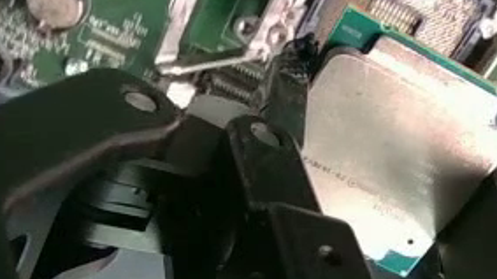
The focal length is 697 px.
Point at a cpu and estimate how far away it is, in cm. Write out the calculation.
Pixel: (399, 159)
Endpoints: (307, 90), (468, 196)
Size in pixels = √((468 − 307)² + (196 − 90)²) = 193 px
Real size ≈ 4.3 cm
Distance = focal length × real size ÷ size in pixels = 697 × 4.3 ÷ 193 = 15.5 cm
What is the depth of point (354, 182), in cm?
15.0
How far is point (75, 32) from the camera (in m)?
0.264
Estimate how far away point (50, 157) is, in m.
0.087
